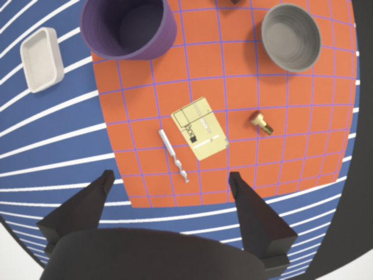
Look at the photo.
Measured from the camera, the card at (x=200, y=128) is 27 cm away.
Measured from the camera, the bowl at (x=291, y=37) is 20 cm away.
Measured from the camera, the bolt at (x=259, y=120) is 24 cm away.
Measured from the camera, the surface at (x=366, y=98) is 109 cm away.
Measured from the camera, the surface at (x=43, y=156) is 30 cm away.
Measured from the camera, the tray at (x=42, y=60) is 22 cm away.
